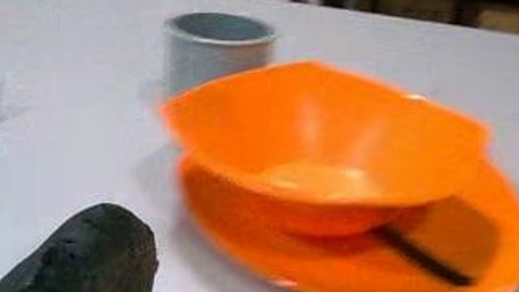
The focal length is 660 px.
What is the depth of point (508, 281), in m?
0.351
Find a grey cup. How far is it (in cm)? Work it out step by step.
Position in the image: (219, 49)
Opposite edges: (167, 55), (271, 55)
Apparent span = 271 - 167 = 104 px
Actual span: about 7.2 cm
Depth = focal length * actual span / apparent span = 660 * 7.2 / 104 = 45.7 cm
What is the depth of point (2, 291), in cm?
6.9
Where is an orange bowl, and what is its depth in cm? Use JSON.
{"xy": [325, 145], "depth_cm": 43.1}
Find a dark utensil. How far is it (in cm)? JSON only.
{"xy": [419, 257], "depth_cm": 36.8}
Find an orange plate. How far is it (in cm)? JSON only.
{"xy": [485, 250], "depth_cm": 38.0}
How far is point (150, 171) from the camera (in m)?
0.423
